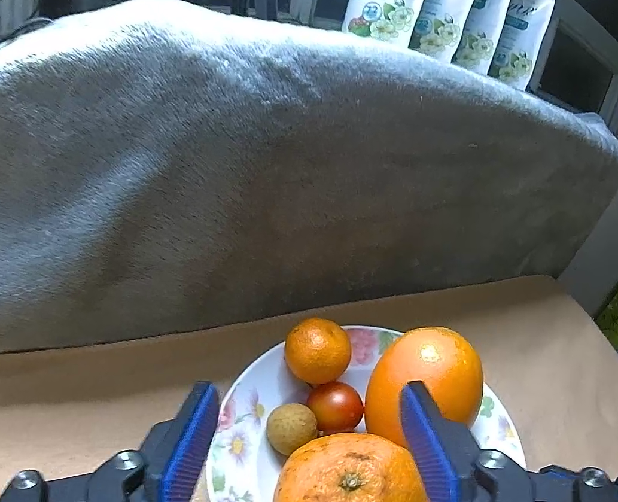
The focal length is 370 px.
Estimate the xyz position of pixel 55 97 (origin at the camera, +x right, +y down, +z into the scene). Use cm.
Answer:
(-10.6, -6.9, 12.0)

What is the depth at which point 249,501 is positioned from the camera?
0.141m

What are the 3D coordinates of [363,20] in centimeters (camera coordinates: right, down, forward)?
(5.5, -24.1, 32.5)

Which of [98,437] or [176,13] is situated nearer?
[176,13]

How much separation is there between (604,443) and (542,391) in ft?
0.277

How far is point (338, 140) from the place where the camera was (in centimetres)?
17.5

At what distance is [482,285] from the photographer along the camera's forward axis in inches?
12.30

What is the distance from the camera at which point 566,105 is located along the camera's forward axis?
1.115m

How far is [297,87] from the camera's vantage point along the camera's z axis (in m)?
0.154

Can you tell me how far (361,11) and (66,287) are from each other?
0.361 metres

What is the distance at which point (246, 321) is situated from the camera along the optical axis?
22.2 cm

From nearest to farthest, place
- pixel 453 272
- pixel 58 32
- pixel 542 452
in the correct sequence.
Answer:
1. pixel 58 32
2. pixel 542 452
3. pixel 453 272

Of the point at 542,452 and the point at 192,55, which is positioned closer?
the point at 192,55

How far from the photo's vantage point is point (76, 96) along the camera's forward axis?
12.3cm

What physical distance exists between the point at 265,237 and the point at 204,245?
0.032 metres

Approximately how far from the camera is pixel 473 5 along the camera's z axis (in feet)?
1.075

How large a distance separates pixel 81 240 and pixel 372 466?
160mm

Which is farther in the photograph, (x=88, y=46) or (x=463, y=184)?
(x=463, y=184)

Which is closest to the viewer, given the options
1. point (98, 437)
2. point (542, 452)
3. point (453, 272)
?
point (98, 437)

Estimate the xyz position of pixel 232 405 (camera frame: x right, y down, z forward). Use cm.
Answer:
(-3.9, 7.8, 17.2)

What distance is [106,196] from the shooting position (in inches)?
5.62

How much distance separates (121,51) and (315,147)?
0.101 m

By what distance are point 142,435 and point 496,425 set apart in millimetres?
210
